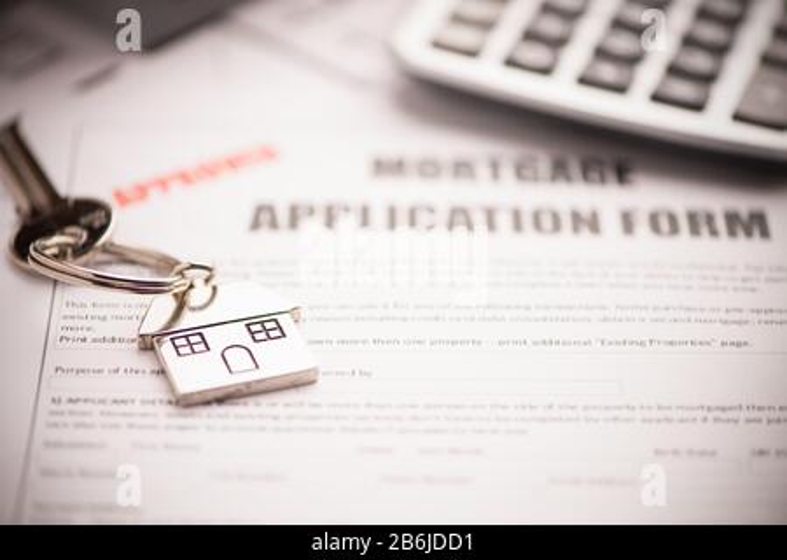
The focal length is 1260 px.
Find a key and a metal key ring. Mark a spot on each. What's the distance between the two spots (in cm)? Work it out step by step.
Key: pixel (682, 93), depth ≈ 28.5 cm
Metal key ring: pixel (111, 280), depth ≈ 23.4 cm
Gap in the image plane ≈ 12.5 cm
Depth gap = 28.5 − 23.4 = 5.1 cm
Total distance = √(gap in the image plane² + depth gap²) = √(12.5² + 5.1²) = 13.5 cm
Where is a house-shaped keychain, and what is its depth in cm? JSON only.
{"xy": [228, 342], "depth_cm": 23.8}
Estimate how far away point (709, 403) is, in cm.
23.9
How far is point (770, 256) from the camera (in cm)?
26.7
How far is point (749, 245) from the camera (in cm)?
26.9
